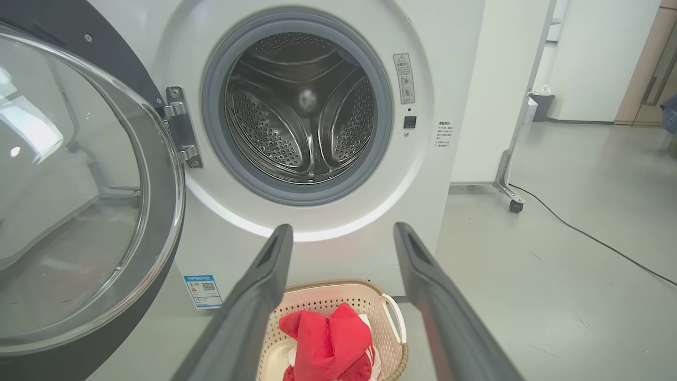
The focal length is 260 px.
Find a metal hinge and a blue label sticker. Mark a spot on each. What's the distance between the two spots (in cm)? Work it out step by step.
Metal hinge: pixel (177, 117), depth ~ 42.7 cm
Blue label sticker: pixel (201, 283), depth ~ 58.3 cm
Gap in the image plane ~ 33.2 cm
Depth gap = 58.3 - 42.7 = 15.6 cm
Distance = sqrt(gap in the image plane**2 + depth gap**2) = sqrt(33.2**2 + 15.6**2) = 36.7 cm
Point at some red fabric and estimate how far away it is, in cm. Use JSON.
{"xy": [332, 337], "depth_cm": 44.8}
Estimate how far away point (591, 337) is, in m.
0.604
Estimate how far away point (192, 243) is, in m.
0.525
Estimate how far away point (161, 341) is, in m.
0.580
